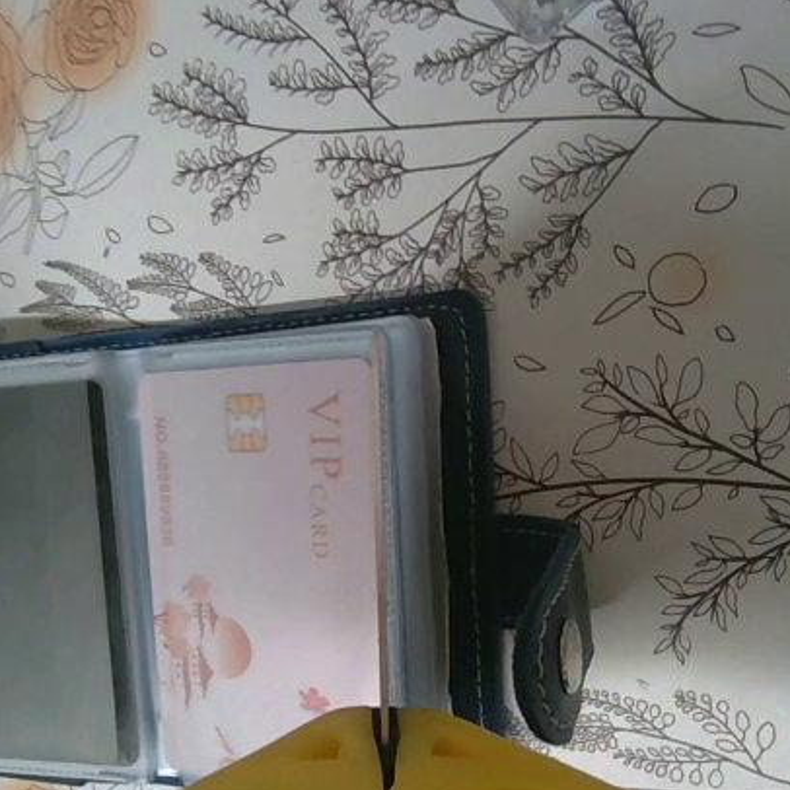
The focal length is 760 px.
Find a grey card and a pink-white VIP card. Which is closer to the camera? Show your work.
Grey card: pixel (12, 565), depth ≈ 17.2 cm
Pink-white VIP card: pixel (265, 557), depth ≈ 15.0 cm
Depths: 15.0 < 17.2
Answer: pink-white VIP card
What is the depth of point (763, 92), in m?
0.118
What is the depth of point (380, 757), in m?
0.076
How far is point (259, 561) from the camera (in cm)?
15.1
